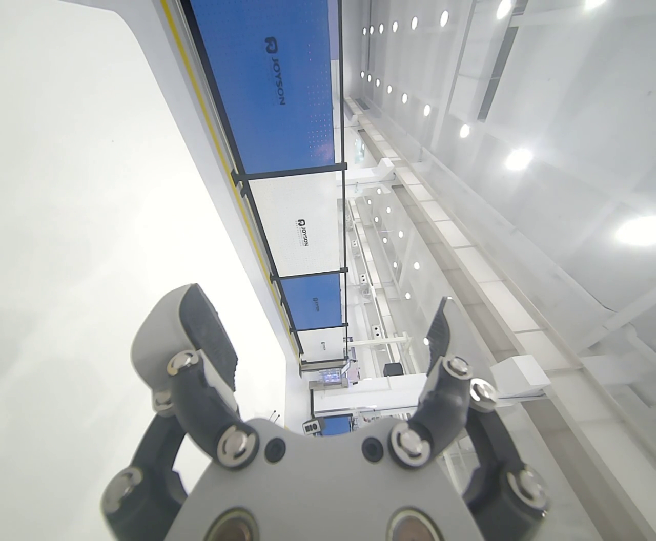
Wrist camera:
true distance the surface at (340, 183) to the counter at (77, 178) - 2.10 m
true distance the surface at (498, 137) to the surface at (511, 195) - 0.75 m
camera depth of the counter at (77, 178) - 0.20 m
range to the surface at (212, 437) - 0.06 m
